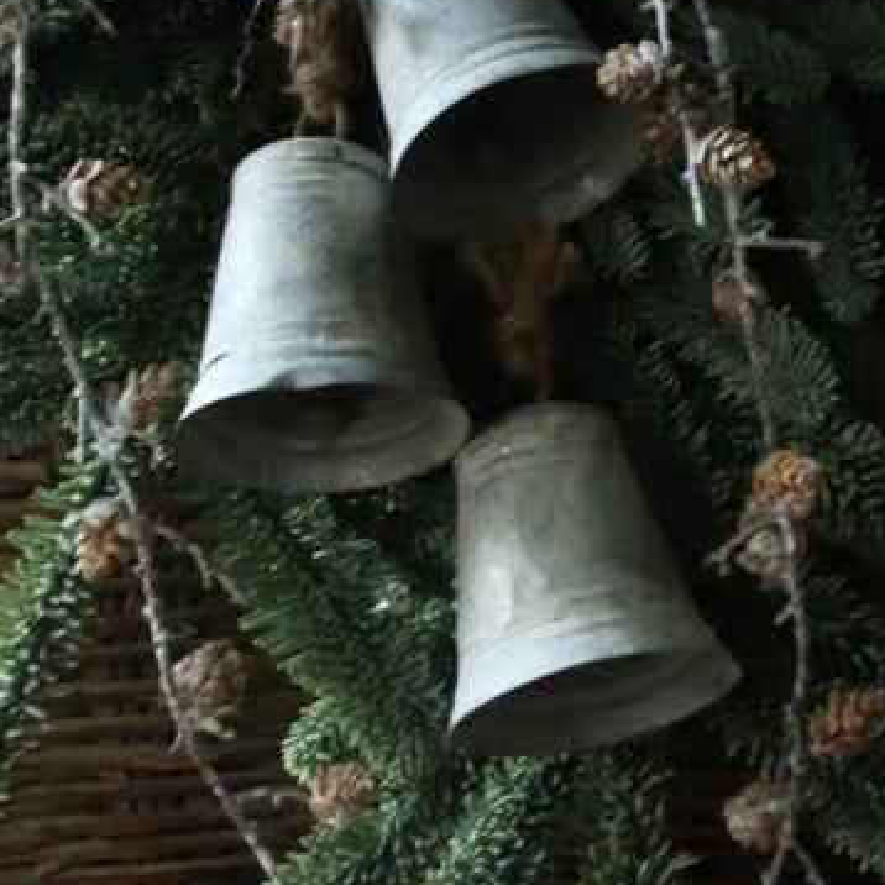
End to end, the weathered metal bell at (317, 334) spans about 10.2 centimeters.
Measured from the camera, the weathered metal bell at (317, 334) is 94.0 centimeters away.
